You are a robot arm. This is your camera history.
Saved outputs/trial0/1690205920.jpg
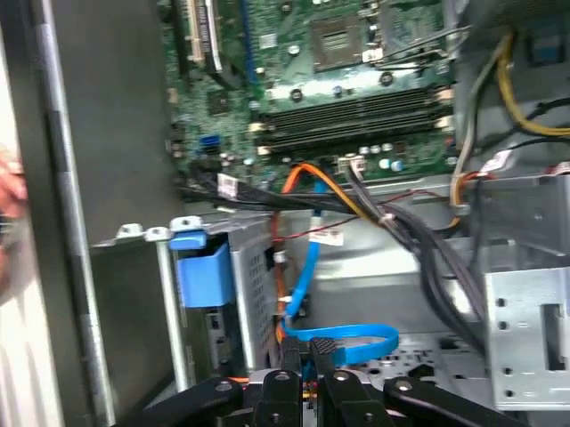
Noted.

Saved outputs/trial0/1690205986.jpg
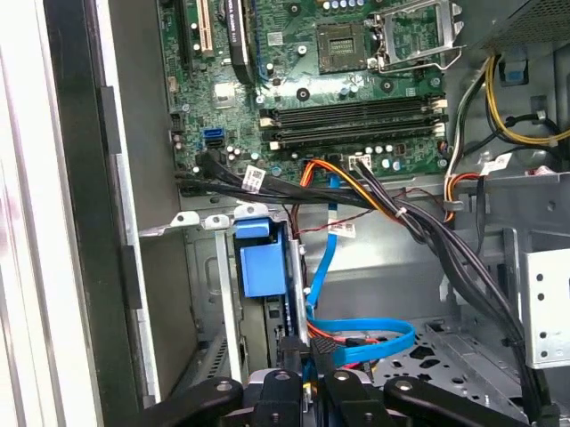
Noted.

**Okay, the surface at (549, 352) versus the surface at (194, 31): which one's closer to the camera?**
The surface at (549, 352) is closer.

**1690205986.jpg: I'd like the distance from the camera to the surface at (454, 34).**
The camera is 28 cm from the surface at (454, 34).

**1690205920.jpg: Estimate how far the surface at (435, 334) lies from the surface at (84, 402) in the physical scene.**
About 27 cm.

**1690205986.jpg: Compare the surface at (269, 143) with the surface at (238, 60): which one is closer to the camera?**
It's the surface at (238, 60).

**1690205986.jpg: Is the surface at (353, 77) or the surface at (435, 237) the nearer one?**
The surface at (435, 237) is closer.

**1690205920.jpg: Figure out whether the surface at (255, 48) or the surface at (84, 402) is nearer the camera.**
It looks like the surface at (84, 402) is nearer.

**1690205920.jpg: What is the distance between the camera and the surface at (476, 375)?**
25 cm from the camera.

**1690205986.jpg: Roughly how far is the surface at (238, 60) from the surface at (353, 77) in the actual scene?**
Somewhere around 11 cm.

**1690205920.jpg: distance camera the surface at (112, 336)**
About 22 cm from the camera.

